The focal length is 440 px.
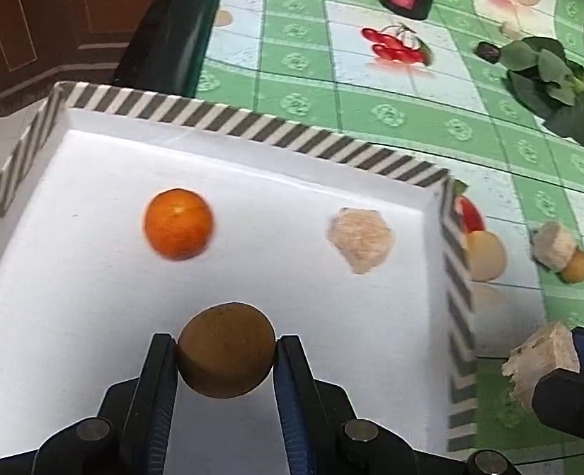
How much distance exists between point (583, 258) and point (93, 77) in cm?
148.3

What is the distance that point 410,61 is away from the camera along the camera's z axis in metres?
0.36

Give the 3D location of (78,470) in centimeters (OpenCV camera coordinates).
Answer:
(-3.6, 4.1, 6.1)

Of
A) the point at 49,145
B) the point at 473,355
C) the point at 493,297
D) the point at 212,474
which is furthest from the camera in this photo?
the point at 493,297

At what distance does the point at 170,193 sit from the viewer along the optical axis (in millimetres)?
192

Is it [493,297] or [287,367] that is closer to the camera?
[287,367]

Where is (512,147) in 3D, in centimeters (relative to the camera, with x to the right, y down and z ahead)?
(18.3, -7.2, 32.0)

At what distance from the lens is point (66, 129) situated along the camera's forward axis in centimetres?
22.4

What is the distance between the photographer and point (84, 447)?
0.221 feet

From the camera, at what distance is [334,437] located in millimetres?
81

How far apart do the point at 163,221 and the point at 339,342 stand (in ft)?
0.33

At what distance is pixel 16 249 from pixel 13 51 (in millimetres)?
1301

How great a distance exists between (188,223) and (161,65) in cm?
16.3

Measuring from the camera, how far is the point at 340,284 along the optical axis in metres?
0.22

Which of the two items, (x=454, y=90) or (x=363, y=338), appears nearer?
(x=363, y=338)

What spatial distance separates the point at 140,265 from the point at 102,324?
0.03m

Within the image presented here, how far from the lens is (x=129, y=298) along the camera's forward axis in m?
0.19

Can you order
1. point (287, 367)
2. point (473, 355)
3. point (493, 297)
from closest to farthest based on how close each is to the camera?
point (287, 367) < point (473, 355) < point (493, 297)

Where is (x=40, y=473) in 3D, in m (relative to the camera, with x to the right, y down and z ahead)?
(-0.042, 0.041, 0.058)

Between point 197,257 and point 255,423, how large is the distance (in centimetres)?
8.4

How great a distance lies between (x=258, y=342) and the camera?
115 millimetres

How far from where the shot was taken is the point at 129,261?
19.7 cm

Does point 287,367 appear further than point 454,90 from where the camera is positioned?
No
